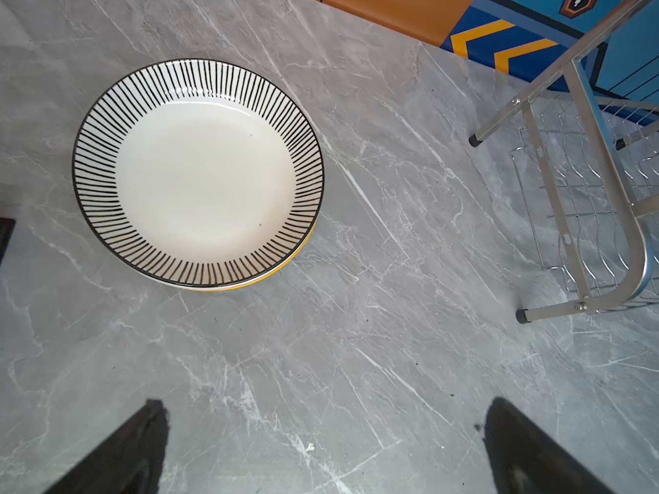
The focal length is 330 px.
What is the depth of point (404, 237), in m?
0.388
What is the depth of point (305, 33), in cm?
43.4
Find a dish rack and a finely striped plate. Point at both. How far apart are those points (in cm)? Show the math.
Dish rack: pixel (635, 253), depth ≈ 28.4 cm
Finely striped plate: pixel (198, 164), depth ≈ 33.1 cm
Difference across the image ≈ 40.5 cm
Depth difference = 33.1 - 28.4 = 4.7 cm
Distance = sqrt(difference across the image^2 + depth difference^2) = sqrt(40.5^2 + 4.7^2) = 40.8 cm
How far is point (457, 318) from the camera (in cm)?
37.6
